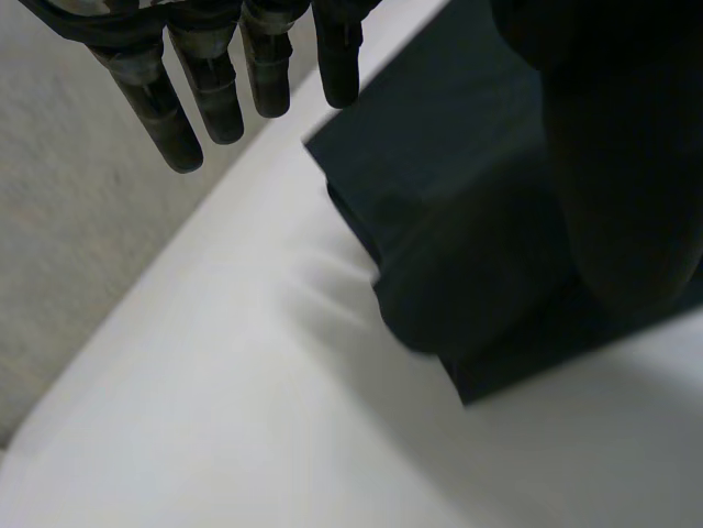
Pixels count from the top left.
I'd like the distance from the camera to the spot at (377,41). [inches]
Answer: 21.2
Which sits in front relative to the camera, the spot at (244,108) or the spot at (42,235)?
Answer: spot at (42,235)
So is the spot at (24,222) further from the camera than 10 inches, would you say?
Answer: yes
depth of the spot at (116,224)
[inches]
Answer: 22.1
